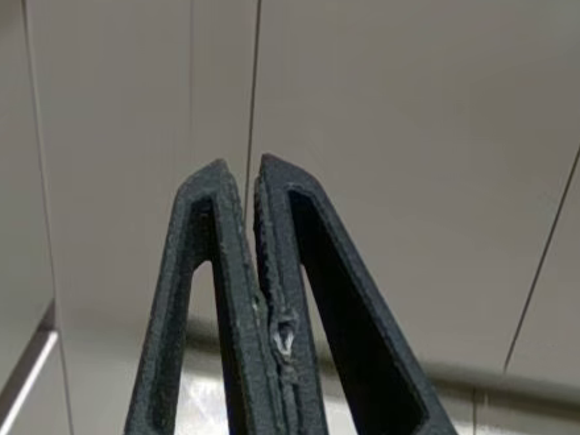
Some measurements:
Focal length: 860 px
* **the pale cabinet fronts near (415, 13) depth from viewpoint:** 798 millimeters.
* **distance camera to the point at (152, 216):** 781 millimeters.
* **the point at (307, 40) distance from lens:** 827 millimeters.
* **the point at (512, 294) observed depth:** 979 millimeters.
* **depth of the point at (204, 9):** 811 millimeters.
